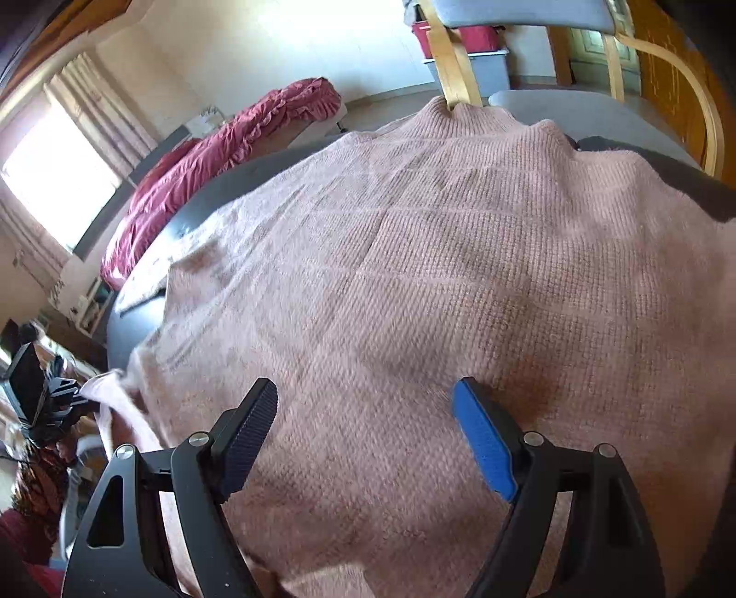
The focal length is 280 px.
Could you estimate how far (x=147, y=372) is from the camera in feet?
0.736

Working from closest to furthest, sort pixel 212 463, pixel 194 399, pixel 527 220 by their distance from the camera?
pixel 212 463 < pixel 527 220 < pixel 194 399

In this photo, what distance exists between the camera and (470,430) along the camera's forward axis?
9.3 centimetres

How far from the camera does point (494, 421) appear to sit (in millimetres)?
80

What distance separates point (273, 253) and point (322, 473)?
0.634ft

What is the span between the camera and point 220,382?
0.190 meters

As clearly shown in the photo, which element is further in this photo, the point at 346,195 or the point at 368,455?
the point at 346,195

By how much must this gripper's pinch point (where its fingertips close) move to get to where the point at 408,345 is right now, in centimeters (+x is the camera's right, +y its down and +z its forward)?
(2.2, -1.8, 1.3)

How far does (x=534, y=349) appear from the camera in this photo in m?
0.112

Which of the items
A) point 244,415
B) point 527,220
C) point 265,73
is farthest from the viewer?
point 265,73

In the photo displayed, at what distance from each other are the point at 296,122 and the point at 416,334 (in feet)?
5.566

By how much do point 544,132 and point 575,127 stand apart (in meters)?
0.299

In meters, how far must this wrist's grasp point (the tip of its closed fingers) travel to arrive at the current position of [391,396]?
0.014

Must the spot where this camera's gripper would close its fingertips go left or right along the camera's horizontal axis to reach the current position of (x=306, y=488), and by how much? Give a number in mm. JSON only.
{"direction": "left", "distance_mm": 30}

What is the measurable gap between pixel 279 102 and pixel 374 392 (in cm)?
172.8

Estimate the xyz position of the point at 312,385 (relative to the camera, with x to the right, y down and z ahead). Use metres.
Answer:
(-0.029, 0.043, 0.154)

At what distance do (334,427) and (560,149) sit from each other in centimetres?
26.2

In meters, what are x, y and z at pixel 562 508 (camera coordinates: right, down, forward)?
(0.078, 0.078, 0.069)

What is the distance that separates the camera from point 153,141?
2.041 m

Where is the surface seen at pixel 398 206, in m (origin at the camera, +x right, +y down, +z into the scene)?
(0.027, -0.078, 0.207)

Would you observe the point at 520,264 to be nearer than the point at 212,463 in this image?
No

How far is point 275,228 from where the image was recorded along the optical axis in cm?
27.4

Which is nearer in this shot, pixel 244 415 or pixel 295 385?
pixel 244 415

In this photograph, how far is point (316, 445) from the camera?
133 mm

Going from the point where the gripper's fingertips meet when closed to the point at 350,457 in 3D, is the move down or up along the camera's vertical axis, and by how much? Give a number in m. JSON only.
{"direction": "down", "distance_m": 0.035}

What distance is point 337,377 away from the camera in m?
0.150

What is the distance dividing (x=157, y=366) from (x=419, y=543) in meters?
0.279
